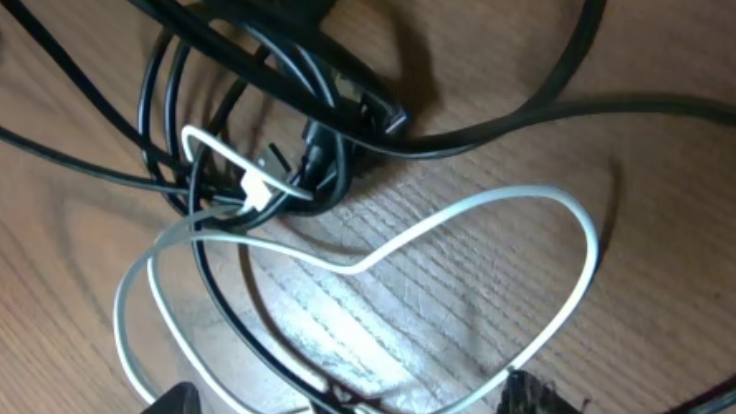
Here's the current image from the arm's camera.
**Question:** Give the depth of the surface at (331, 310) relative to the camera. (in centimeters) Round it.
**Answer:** 20cm

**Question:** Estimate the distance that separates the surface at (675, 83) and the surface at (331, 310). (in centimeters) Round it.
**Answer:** 13cm

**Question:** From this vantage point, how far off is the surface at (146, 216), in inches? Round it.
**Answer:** 9in

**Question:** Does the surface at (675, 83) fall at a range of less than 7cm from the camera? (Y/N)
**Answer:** N

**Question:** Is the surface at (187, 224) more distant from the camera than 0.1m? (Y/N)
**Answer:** Y

